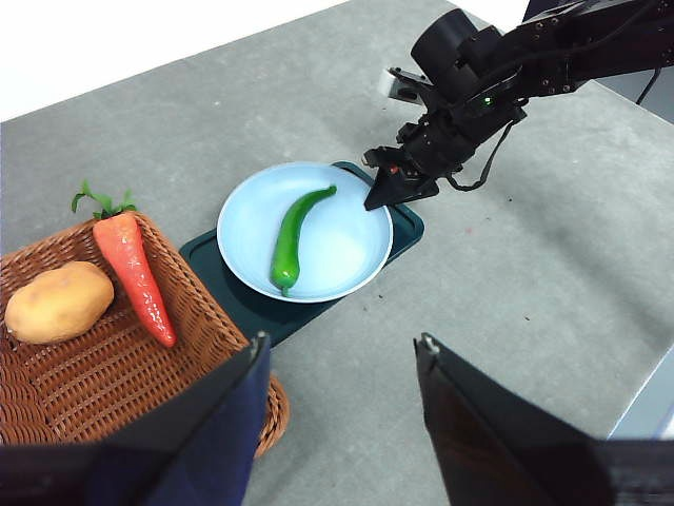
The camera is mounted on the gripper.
If someone pokes the left side of the tan potato located at (64, 300) from the camera's perspective, does it slide farther or closer with respect to the glossy pepper located at (284, 274)? Answer in JSON. Answer: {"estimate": "closer"}
With x increasing rightward in the image, would sorting the list [the glossy pepper located at (284, 274), the tan potato located at (64, 300)] by descending x leave it unchanged? Answer in JSON. Answer: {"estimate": "yes"}
